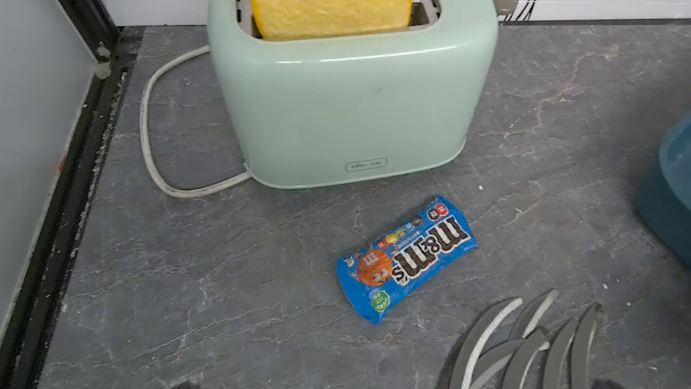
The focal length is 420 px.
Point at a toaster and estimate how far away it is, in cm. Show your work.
Location: (353, 107)
Opposite edges: (217, 78), (492, 56)
Size in pixels = sqrt((492 - 217)**2 + (78 - 56)**2) = 276 px
Physical size ~ 20.6 cm
Distance = focal length * physical size / size in pixels = 420 * 20.6 / 276 = 31.3 cm
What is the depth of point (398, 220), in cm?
40.2
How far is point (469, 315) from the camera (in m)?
0.361
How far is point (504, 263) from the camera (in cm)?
38.9
